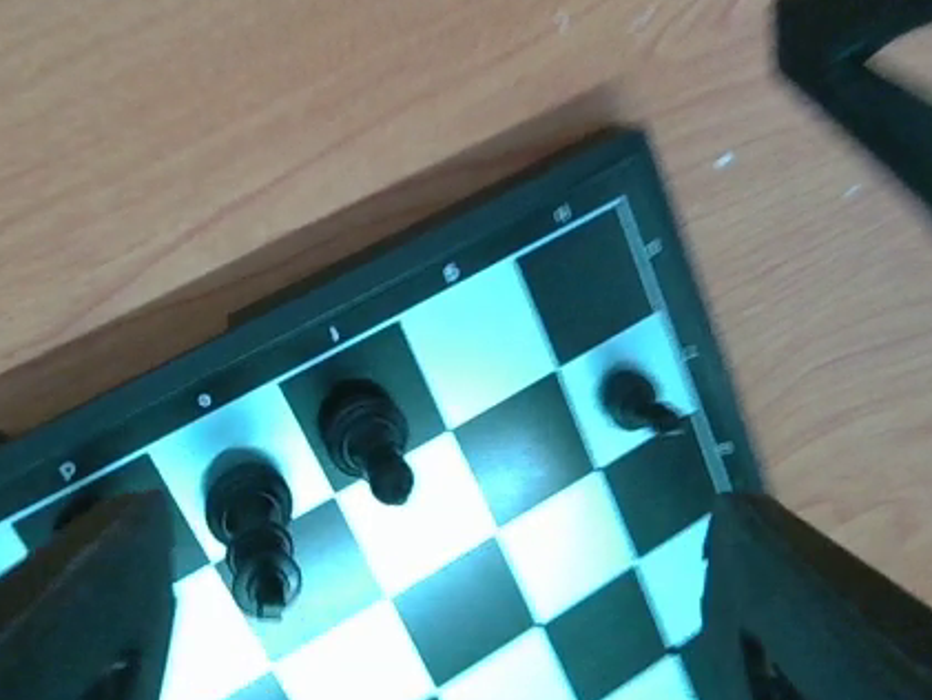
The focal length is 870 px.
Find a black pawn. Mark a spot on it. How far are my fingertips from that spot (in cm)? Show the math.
Where the fingertips would meet: pixel (441, 544), depth ≈ 9.5 cm
Black pawn: pixel (361, 421), depth ≈ 19.5 cm
Ahead = object depth - fingertip depth = 19.5 - 9.5 = 10.0 cm
Right of the fingertips ≈ -1.7 cm
Down from the fingertips ≈ 0.8 cm
Straight-line distance = sqrt(ahead^2 + right^2 + down^2) = sqrt(10.0^2 + (-1.7)^2 + 0.8^2) = 10.2 cm
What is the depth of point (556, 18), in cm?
22.4
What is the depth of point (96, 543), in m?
0.077
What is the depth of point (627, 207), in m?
0.219
